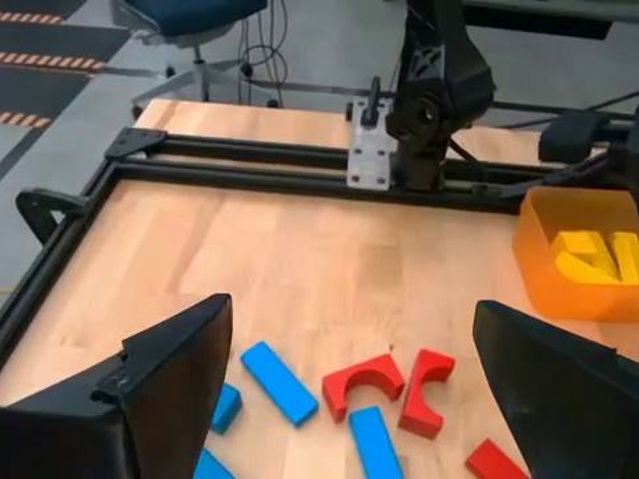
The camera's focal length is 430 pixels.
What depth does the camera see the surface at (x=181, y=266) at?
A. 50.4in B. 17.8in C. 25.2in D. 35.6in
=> B. 17.8in
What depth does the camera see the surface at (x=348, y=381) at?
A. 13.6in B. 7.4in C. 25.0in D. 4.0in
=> A. 13.6in
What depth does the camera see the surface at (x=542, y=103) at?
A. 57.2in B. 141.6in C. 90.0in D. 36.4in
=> C. 90.0in
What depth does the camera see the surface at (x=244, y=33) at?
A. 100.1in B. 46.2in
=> A. 100.1in
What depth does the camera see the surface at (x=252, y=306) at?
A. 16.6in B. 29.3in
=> A. 16.6in
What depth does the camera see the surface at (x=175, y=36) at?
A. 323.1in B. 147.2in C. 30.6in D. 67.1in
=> D. 67.1in
